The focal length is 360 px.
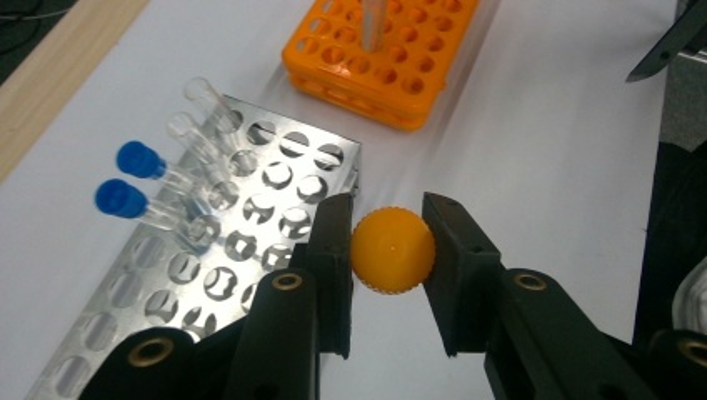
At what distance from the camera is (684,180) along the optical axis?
41.1 centimetres

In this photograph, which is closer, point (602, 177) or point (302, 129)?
point (302, 129)

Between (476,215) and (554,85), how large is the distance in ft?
0.500

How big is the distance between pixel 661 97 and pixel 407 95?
0.805ft

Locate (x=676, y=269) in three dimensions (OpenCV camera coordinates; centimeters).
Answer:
(34.4, 7.4, 38.0)

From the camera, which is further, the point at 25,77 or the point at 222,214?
the point at 25,77

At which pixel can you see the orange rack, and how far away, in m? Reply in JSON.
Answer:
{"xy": [392, 50], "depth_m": 0.288}

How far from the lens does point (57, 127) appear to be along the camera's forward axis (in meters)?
0.317

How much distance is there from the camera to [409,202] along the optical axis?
29.2cm

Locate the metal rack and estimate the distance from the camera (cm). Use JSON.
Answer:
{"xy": [249, 217], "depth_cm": 21.1}

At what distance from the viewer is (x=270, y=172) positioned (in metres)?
0.220

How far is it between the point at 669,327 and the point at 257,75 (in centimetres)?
47.6

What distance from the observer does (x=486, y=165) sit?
11.91 inches

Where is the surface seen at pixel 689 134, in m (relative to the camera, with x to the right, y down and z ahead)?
(1.010, -0.195, 1.072)

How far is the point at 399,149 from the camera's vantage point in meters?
0.308

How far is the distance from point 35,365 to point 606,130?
1.578 feet

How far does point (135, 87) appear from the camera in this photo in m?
0.331

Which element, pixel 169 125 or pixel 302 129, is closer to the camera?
pixel 169 125

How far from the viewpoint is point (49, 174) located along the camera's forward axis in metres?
0.301
